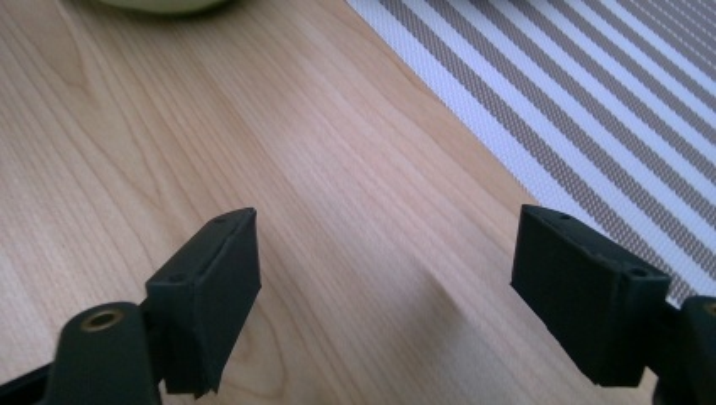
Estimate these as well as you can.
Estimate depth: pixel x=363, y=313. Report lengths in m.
0.112 meters
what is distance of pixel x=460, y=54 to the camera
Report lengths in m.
0.168 meters
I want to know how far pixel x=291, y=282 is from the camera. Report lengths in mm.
111 millimeters
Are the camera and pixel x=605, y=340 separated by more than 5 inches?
no
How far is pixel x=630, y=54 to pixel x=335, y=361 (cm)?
21.6 centimeters
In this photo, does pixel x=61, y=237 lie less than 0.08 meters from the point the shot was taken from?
no
